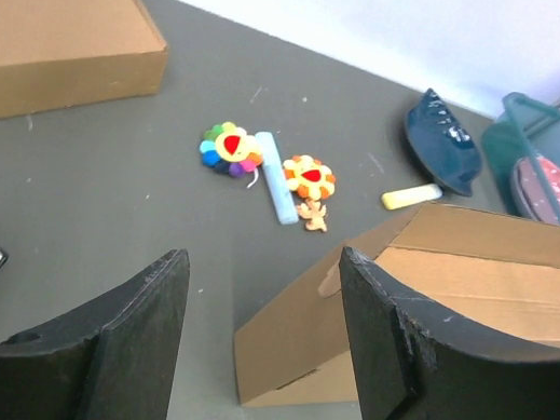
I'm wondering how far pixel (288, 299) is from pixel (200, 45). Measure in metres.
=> Approximately 0.394 m.
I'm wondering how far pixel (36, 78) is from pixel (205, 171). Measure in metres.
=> Approximately 0.183 m.
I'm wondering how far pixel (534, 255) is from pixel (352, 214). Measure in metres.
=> Approximately 0.235 m.
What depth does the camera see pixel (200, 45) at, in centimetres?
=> Approximately 55.2 cm.
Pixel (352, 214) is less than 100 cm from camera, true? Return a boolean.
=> True
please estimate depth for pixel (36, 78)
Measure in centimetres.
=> Approximately 36.1 cm.
